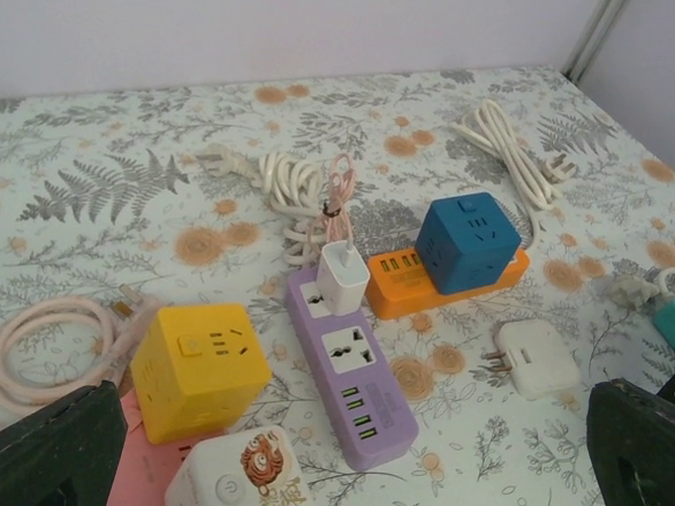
**Is the strip of image to the left of the blue cube near x=468, y=242 narrower than the strip to its right?
A: yes
B: no**
B

**When the wrist drifts right in the image from above the blue cube near x=468, y=242, is it going toward or away from the plug near x=342, y=269?
A: toward
B: away from**
B

